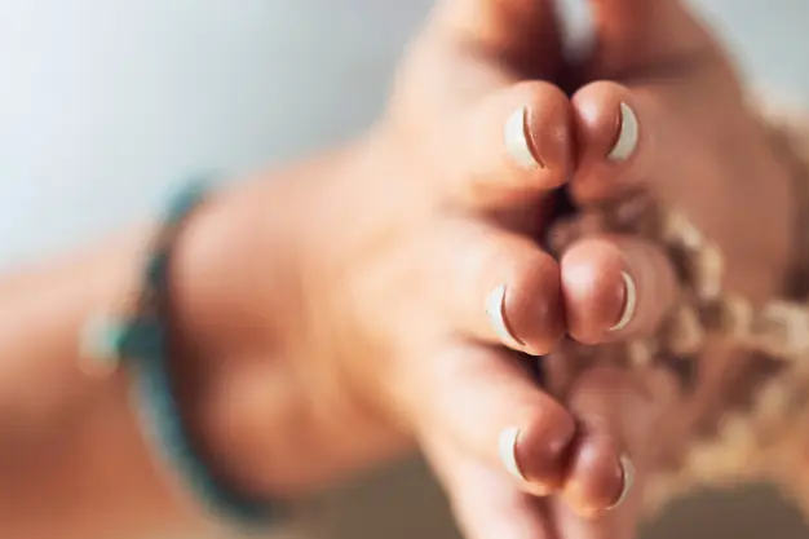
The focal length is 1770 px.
**Question:** Along the viewing direction, how far away is the teal beaded bracelet seen at (157, 384)?
(A) 0.196 meters
(B) 0.327 meters
(C) 0.117 meters
(D) 0.545 meters
**Answer:** B

**Question:** Depth to pixel (132, 318), please.
(A) 0.194 meters
(B) 0.323 meters
(C) 0.901 meters
(D) 0.540 meters
**Answer:** B

**Question:** Could you estimate how far pixel (76, 357) is from the camera?
(A) 0.206 meters
(B) 0.332 meters
**Answer:** B

